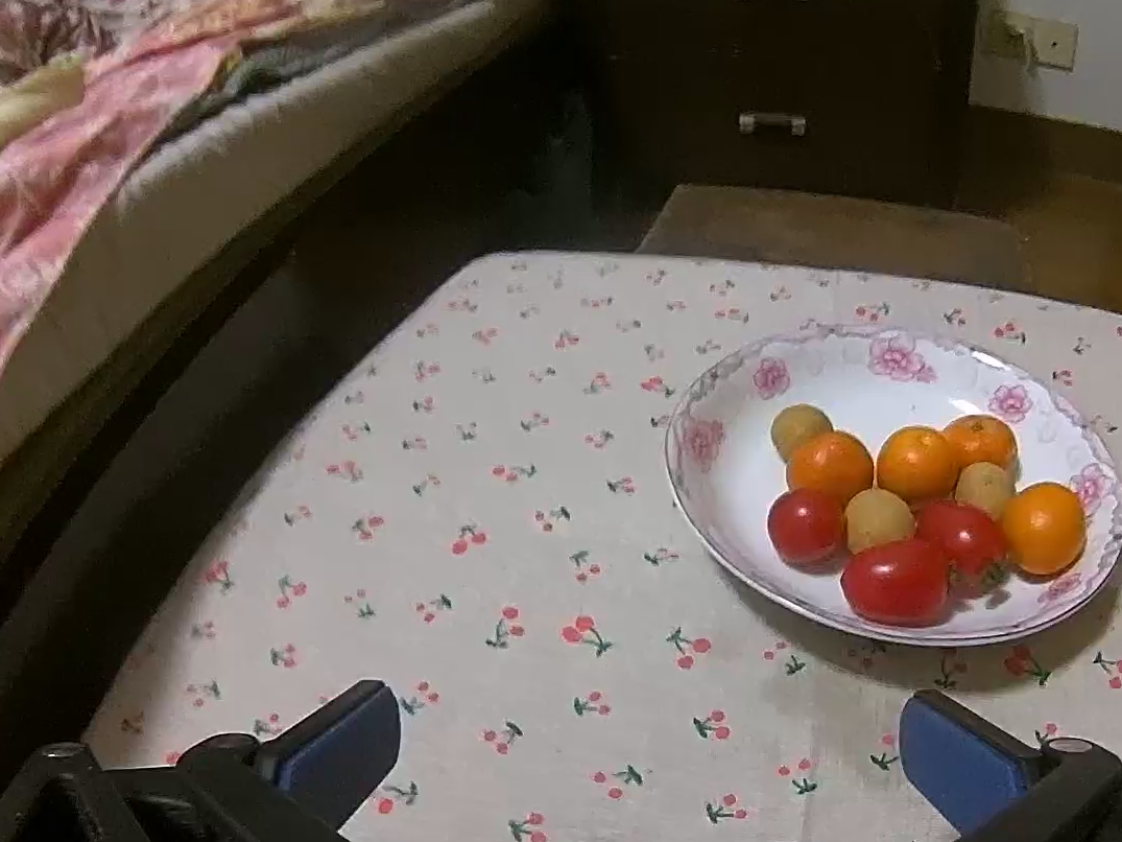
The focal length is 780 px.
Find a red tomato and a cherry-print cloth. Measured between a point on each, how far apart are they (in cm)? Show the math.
Red tomato: at (898, 582), depth ≈ 25.1 cm
Cherry-print cloth: at (469, 530), depth ≈ 31.5 cm
Offset across the image ≈ 15.8 cm
Depth offset = 31.5 − 25.1 = 6.4 cm
Straight-line distance = √(offset across the image² + depth offset²) = √(15.8² + 6.4²) = 17.0 cm
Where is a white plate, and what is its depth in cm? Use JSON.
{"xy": [880, 378], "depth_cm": 35.6}
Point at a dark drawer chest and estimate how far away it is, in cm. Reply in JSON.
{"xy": [788, 39], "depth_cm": 89.9}
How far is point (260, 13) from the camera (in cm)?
45.7
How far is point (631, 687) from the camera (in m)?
0.263
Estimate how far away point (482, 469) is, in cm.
34.3
